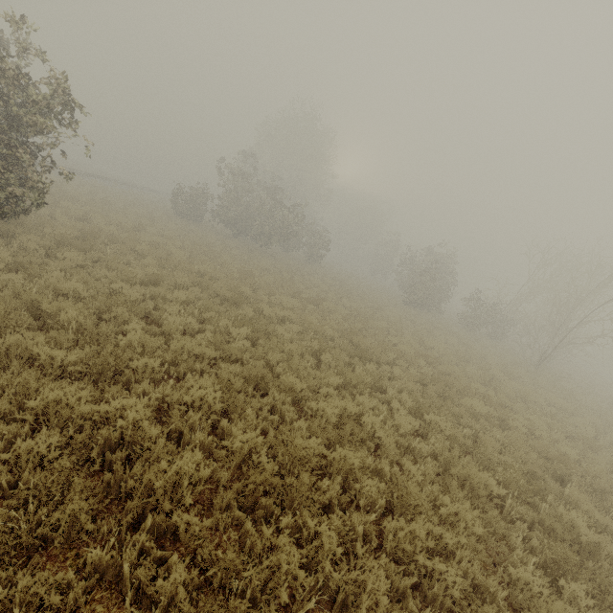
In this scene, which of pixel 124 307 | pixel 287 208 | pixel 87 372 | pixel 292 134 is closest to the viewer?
pixel 87 372

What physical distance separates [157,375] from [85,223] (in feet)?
39.2

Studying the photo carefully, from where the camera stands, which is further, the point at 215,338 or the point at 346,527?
the point at 215,338

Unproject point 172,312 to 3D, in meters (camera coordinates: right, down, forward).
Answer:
(-3.67, 0.17, 8.42)

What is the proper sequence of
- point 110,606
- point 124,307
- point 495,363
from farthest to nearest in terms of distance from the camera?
point 495,363, point 124,307, point 110,606

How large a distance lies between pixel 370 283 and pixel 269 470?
32.2m

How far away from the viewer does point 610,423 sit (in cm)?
1420

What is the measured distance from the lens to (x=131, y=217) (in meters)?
20.2

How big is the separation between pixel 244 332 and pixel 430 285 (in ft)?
75.7

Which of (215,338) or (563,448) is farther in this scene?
(563,448)

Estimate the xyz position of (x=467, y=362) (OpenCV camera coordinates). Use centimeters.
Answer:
(869, 302, 1650)

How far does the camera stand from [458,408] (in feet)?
28.8

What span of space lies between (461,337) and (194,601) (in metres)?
21.0

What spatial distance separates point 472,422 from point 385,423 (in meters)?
3.26

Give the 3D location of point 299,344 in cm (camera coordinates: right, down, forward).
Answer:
(-23, 122, 984)

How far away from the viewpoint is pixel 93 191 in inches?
948

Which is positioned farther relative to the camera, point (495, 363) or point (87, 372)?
point (495, 363)

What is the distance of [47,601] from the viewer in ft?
7.90

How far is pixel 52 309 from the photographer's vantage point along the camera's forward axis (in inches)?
238

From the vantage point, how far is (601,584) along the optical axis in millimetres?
4516

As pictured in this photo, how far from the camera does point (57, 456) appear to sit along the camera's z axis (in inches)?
137

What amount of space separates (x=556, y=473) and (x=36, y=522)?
399 inches

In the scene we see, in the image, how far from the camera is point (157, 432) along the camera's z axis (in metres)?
4.20
